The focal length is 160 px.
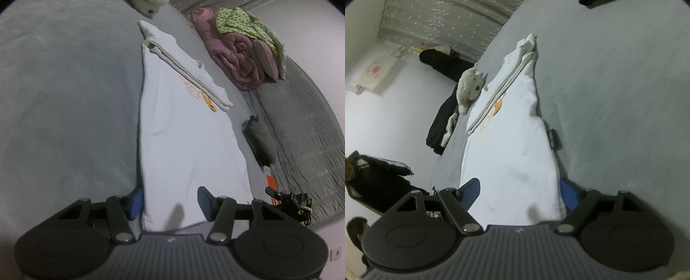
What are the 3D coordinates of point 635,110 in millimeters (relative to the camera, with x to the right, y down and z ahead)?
(90, -25, 98)

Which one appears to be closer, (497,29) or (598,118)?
(598,118)

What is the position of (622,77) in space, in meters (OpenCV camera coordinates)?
(0.094, -0.059, 0.115)

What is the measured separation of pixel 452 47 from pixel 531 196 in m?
2.665

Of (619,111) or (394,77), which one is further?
(394,77)

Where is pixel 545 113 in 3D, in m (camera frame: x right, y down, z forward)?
(0.034, -0.038, 0.200)

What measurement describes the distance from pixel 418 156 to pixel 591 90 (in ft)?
6.676

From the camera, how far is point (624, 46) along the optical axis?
116 mm

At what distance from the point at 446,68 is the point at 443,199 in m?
2.630

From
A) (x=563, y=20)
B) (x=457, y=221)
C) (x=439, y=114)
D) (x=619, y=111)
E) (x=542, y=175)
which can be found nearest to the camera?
(x=457, y=221)

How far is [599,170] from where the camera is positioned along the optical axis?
112 millimetres

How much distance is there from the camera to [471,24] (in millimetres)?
1724

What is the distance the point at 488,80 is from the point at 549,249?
63.5 centimetres

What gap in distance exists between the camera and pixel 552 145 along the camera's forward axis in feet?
0.540

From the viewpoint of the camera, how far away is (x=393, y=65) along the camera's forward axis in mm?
1709

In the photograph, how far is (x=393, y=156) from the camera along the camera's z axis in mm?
1492

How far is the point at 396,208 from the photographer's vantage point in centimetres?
6.0

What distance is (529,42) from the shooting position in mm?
303

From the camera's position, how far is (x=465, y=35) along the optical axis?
6.141 feet

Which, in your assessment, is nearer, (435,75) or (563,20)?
(563,20)

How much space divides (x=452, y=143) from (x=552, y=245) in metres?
0.850

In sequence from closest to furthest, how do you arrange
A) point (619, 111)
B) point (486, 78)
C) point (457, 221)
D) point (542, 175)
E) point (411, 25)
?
point (457, 221), point (619, 111), point (542, 175), point (486, 78), point (411, 25)

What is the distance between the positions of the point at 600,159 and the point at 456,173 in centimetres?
48.3
